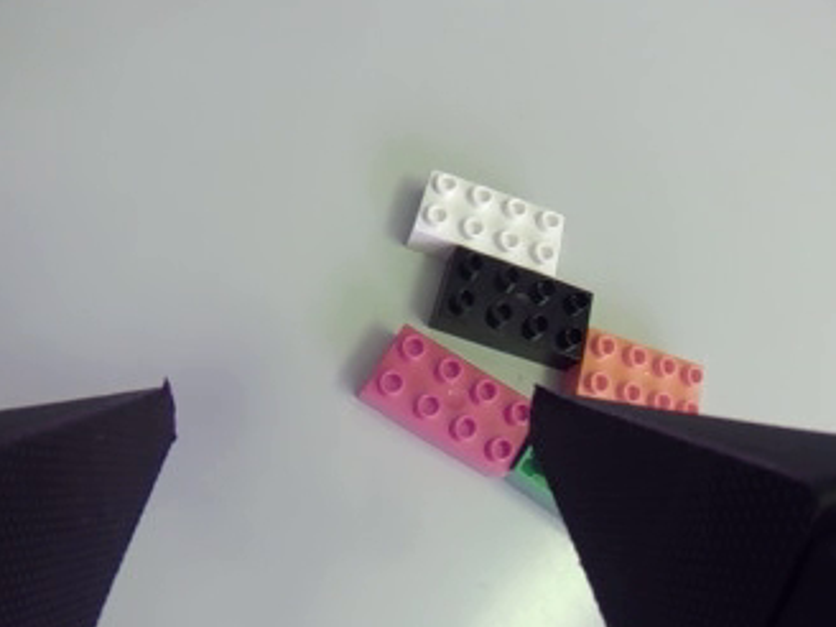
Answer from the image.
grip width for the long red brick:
1.3 inches
